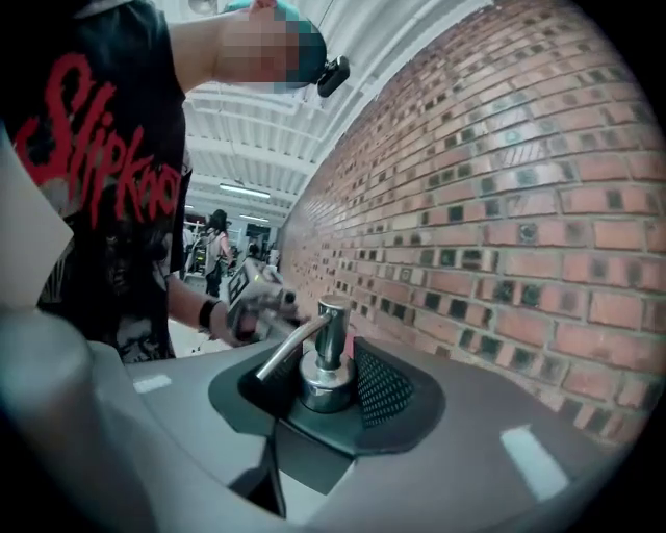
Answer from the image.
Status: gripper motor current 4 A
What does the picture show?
A person in a dark printed T-shirt stands beside a brick wall in a large room, with a shiny metal pump-like piece close to the camera.

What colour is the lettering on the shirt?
The lettering on the shirt is red.

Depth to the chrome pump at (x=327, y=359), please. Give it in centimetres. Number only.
9.2

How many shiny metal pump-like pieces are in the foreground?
There is one shiny metal pump-like piece in the foreground.

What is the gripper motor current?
4 A

